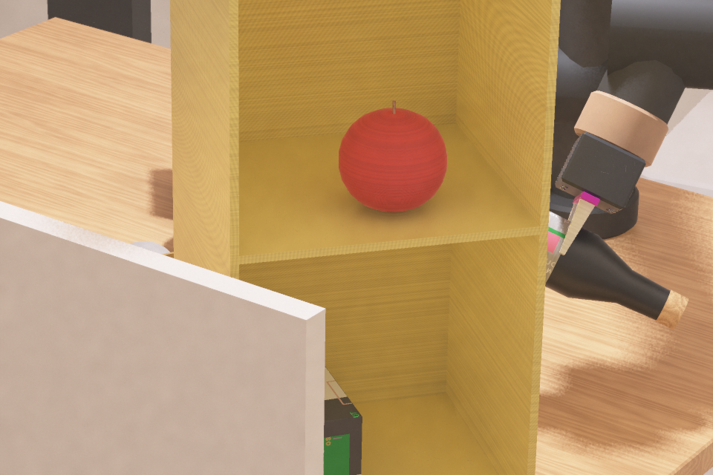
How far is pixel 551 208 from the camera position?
97.72 inches

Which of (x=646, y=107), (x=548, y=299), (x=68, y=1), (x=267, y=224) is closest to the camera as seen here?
(x=267, y=224)

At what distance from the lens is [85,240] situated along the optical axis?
1616mm

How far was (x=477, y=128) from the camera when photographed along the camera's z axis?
2010mm

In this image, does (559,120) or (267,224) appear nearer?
(267,224)

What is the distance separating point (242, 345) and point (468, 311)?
55.4cm

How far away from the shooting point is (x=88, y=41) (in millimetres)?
2989

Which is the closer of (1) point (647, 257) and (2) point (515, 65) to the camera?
(2) point (515, 65)

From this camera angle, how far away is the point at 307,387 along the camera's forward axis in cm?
153.6

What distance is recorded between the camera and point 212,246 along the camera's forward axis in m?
1.883

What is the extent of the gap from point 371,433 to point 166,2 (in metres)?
3.931

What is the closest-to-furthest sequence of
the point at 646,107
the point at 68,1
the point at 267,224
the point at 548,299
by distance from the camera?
the point at 267,224
the point at 646,107
the point at 548,299
the point at 68,1

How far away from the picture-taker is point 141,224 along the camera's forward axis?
8.222ft

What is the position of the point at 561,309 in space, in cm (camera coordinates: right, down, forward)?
(19.3, 6.8, 234.4)

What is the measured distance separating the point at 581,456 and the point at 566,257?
6.66 inches

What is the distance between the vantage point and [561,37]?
244.1 centimetres

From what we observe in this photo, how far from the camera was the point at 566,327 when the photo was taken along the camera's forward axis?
7.579ft

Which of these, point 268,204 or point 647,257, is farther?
point 647,257

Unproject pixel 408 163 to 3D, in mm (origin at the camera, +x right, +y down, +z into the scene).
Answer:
(39, -55, 1855)

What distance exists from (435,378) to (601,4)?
0.458 metres

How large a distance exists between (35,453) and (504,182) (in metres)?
0.460

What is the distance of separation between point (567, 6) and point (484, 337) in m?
0.498

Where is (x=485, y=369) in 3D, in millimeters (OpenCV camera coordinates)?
(106, 110, 2051)
